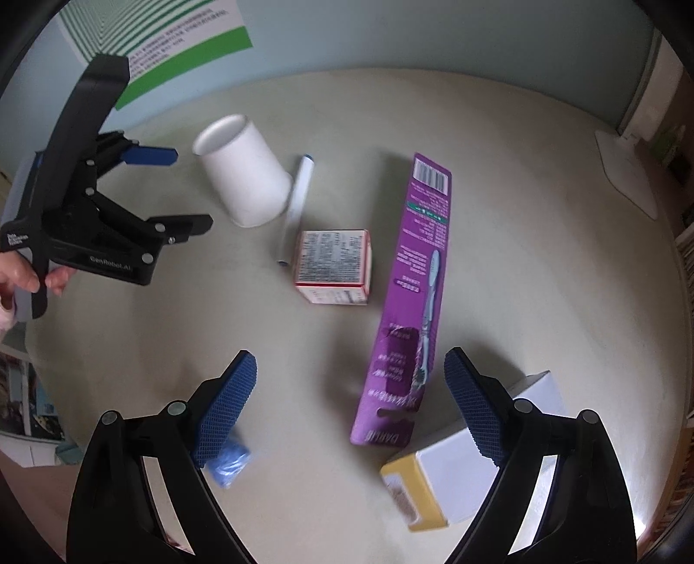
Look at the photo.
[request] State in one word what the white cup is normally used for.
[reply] Drinking
[request] Of the pale round table @ [542, 260] and the white-and-yellow cardboard box @ [438, 482], which is a longer way from the camera?
[reply] It would be the pale round table.
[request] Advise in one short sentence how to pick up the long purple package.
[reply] Grip it gently across its narrow width near the middle so it stays balanced and doesn't bend.
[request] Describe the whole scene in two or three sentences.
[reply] A pale, rounded tabletop holds a white cup, a slim pen-like stick, a small red-edged box, a long purple toothbrush package, a white and yellow box and a crumpled blue item. Dark gripper jaws with blue pads reach in from the bottom of the view. On the left, a hand holds another black gripper device near the cup.
[request] In this picture, how far from the camera is the crumpled blue scrap @ [230, 464]? Measure in millimeters.
[reply] Depth: 138 mm.
